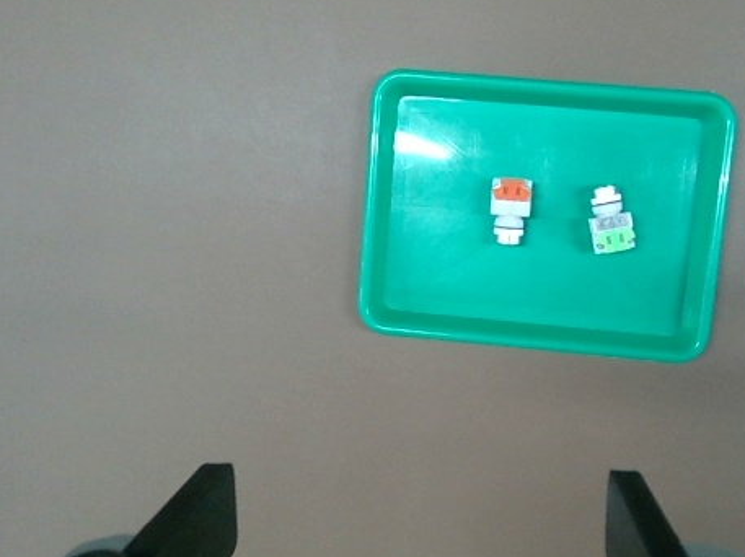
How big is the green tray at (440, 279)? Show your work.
True size: about 33.8 cm
Opposite edges: (367, 200), (723, 229)
Size in the image = sqrt((723 - 367)^2 + (229 - 200)^2) = 357 px
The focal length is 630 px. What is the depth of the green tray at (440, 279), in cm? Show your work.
Distance from the camera = focal length * true size / size in the image = 630 * 33.8 / 357 = 59.6 cm
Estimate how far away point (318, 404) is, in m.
0.65
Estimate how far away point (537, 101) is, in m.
0.60
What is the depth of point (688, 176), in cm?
60.4
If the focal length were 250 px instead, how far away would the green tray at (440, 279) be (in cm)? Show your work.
Distance from the camera = focal length * true size / size in the image = 250 * 33.8 / 357 = 23.7 cm
